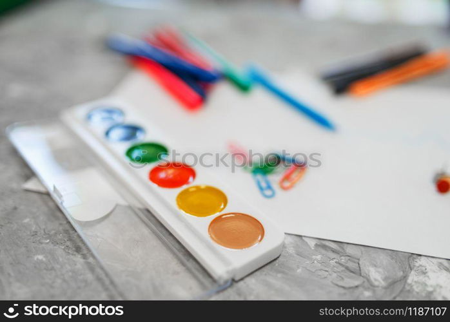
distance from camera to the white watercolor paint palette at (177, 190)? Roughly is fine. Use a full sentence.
The white watercolor paint palette at (177, 190) is at a depth of 0.50 m.
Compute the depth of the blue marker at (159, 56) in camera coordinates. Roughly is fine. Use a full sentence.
From where the picture was taken, the blue marker at (159, 56) is about 0.66 m away.
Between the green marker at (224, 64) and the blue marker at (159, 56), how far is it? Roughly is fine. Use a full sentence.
The actual distance between the blue marker at (159, 56) and the green marker at (224, 64) is close to 0.06 m.
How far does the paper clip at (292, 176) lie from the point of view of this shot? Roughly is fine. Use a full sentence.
Looking through the camera, the paper clip at (292, 176) is about 0.53 m away.
